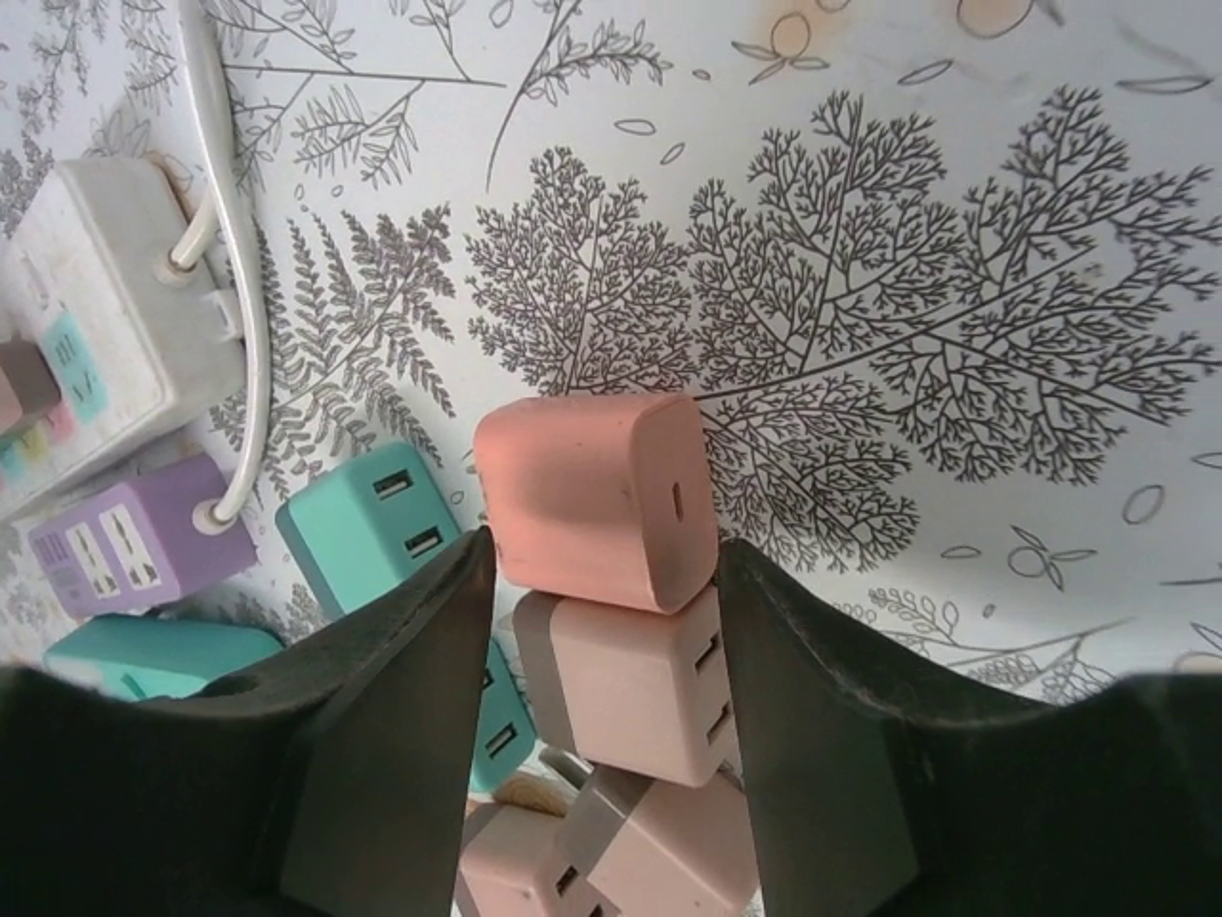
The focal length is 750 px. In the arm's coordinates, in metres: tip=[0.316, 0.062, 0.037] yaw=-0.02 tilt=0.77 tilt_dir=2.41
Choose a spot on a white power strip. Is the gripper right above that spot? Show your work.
White power strip: pixel (142, 348)
Where the gripper would land: (606, 551)
Gap right in the picture ≈ -0.168 m
Gap up in the picture ≈ 0.018 m
Picture right, in the arm's axes = (cos(yaw), sin(yaw)) = (cos(-0.02), sin(-0.02)) = (1.000, -0.020)
Picture up, in the arm's axes = (-sin(yaw), cos(yaw)) = (0.020, 1.000)
Move = gap right × picture right + gap up × picture up = -0.168 × (1.000, -0.020) + 0.018 × (0.020, 1.000) = (-0.168, 0.021) m
Target = tip + move = (0.316, 0.062) + (-0.168, 0.021) = (0.148, 0.083) m
Distance to move = √((-0.168)² + 0.021²) = 0.169 m
Lined up (within 0.02 m)? 0.169 ≥ 0.02, so no
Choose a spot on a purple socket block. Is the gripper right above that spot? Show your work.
Purple socket block: pixel (128, 549)
Where the gripper would land: (606, 551)
Gap right in the picture ≈ -0.226 m
Gap up in the picture ≈ -0.071 m
Picture right, in the arm's axes = (cos(yaw), sin(yaw)) = (cos(-0.02), sin(-0.02)) = (1.000, -0.020)
Picture up, in the arm's axes = (-sin(yaw), cos(yaw)) = (0.020, 1.000)
Move = gap right × picture right + gap up × picture up = -0.226 × (1.000, -0.020) + (-0.071) × (0.020, 1.000) = (-0.227, -0.066) m
Target = tip + move = (0.316, 0.062) + (-0.227, -0.066) = (0.089, -0.004) m
Distance to move = √((-0.227)² + (-0.066)²) = 0.236 m
Lined up (within 0.02 m)? 0.236 ≥ 0.02, so no
